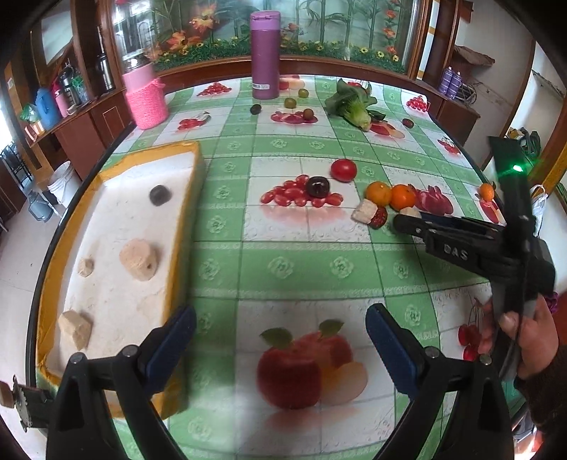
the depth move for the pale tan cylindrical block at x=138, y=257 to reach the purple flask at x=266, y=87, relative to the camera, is farther
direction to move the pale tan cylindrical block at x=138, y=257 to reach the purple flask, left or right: right
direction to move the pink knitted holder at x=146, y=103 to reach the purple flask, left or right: right
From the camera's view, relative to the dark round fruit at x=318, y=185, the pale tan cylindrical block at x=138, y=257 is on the left.
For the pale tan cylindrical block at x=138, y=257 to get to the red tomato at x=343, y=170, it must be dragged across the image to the right.
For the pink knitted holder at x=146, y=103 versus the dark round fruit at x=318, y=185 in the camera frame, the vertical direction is up.
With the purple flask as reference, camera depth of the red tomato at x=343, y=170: closer.
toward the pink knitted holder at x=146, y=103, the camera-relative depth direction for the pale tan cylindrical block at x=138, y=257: farther
